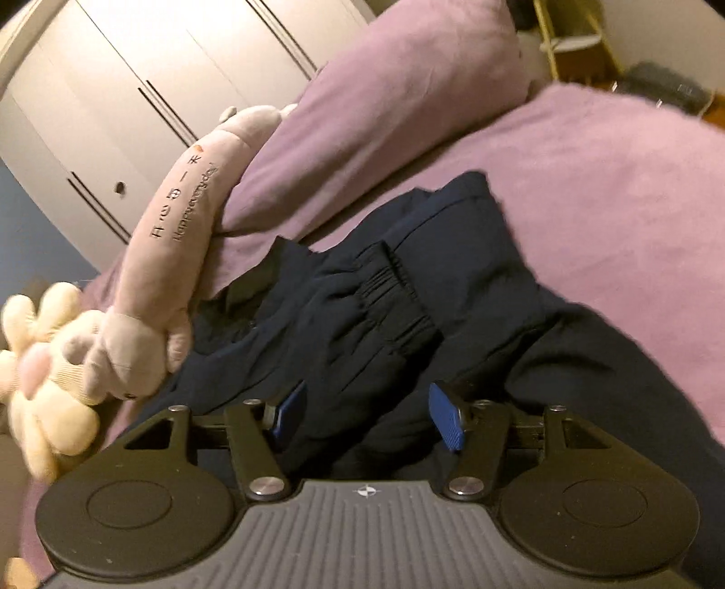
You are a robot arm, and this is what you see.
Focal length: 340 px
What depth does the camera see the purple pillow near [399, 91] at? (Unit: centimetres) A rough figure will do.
About 38 centimetres from the camera.

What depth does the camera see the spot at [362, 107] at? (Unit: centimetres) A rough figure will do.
Somewhere near 40 centimetres.

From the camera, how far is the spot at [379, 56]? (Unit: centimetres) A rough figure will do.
I'd say 38 centimetres.

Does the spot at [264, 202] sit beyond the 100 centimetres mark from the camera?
no

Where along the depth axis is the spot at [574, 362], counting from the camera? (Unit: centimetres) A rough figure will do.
The depth is 15 centimetres.

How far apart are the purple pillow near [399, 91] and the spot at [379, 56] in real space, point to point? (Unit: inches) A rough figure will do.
I get 3 inches.

